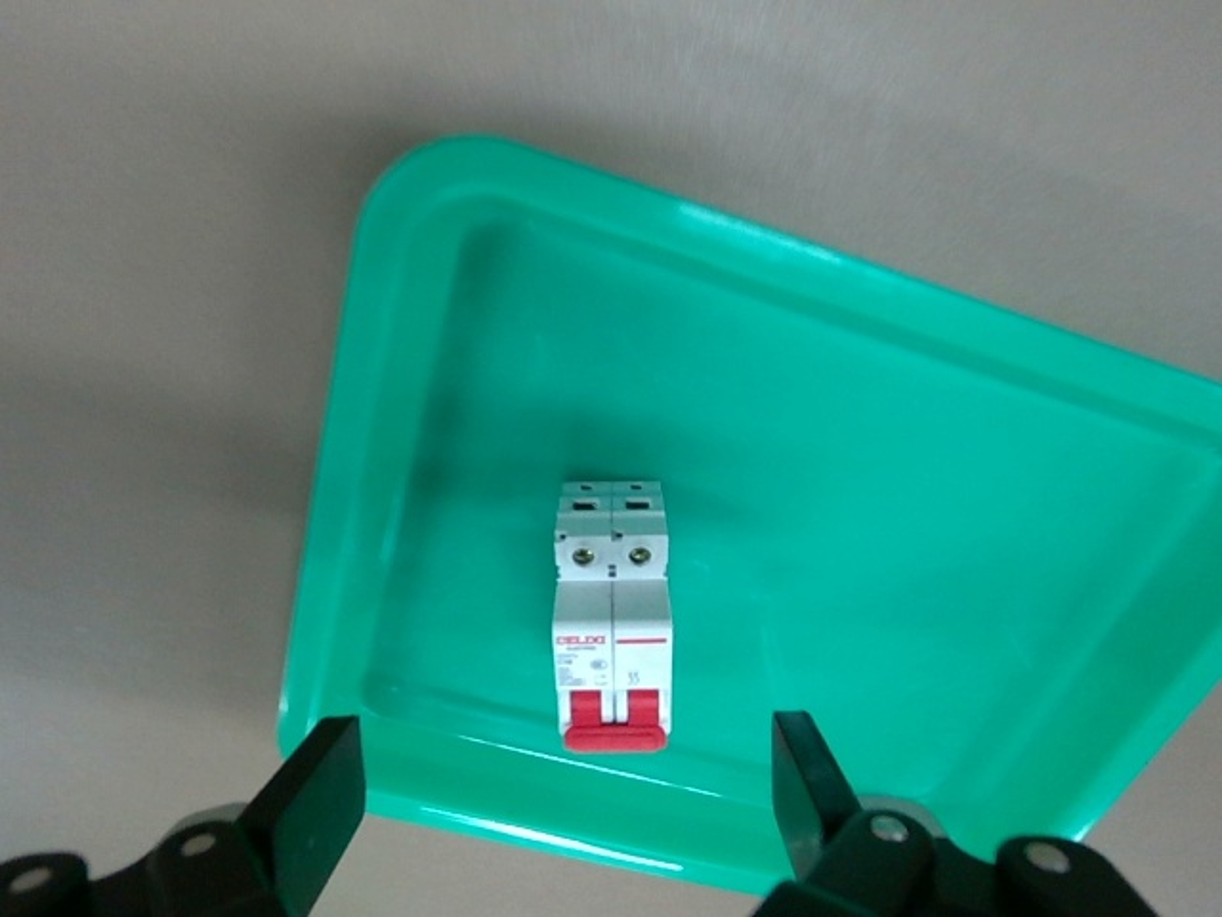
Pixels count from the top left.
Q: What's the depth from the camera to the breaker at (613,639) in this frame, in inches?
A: 8.6 inches
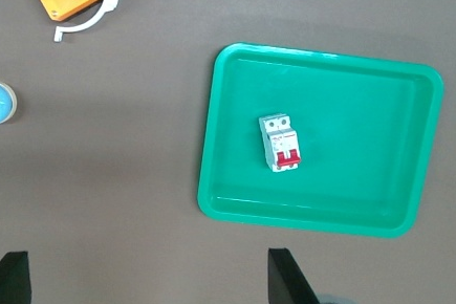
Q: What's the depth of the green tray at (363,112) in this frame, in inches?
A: 23.9 inches
